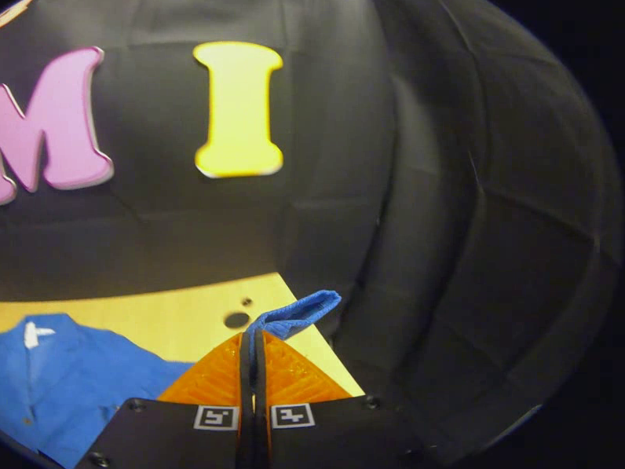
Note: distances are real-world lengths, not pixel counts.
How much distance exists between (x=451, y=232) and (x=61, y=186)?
845 mm

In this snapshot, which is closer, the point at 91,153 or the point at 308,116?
the point at 91,153

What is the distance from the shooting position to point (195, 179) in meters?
0.419

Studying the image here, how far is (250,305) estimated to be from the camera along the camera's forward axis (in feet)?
1.707

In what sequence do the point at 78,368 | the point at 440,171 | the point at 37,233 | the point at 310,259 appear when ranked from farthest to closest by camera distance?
the point at 310,259 > the point at 440,171 > the point at 37,233 > the point at 78,368

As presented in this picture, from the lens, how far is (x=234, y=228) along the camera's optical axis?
1.700ft

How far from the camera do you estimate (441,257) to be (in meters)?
0.579

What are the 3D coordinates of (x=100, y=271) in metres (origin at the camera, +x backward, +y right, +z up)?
(-0.409, -0.462, -0.098)

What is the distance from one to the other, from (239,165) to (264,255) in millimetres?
260

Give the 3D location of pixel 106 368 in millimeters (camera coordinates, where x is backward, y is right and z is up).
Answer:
(-258, -325, -268)

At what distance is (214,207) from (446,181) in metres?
0.531

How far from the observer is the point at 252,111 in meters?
0.404

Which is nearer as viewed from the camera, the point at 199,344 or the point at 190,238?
the point at 199,344

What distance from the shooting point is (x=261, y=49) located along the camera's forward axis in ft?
1.131

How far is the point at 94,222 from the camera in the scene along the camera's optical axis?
0.356 m

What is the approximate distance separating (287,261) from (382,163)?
1.249 ft

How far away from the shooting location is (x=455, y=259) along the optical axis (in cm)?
55.1

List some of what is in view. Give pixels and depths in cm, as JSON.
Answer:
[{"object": "yellow worktop", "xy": [154, 317], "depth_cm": 42.7}]
